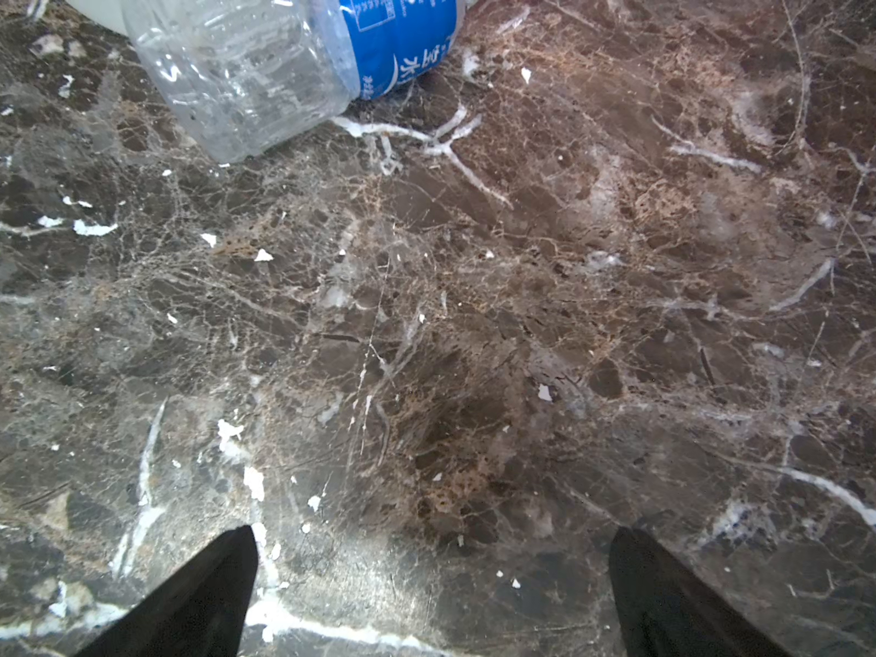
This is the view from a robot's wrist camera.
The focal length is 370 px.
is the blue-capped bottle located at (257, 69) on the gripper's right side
No
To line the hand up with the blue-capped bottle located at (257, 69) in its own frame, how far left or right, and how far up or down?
Left 63 mm, then up 110 mm
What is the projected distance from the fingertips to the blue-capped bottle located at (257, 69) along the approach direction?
106 mm
